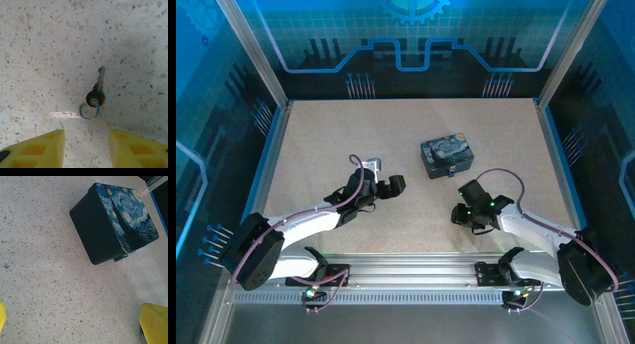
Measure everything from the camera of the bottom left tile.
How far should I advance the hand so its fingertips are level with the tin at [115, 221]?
Approximately 15.7 cm
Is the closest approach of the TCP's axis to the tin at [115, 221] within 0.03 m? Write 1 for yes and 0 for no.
0
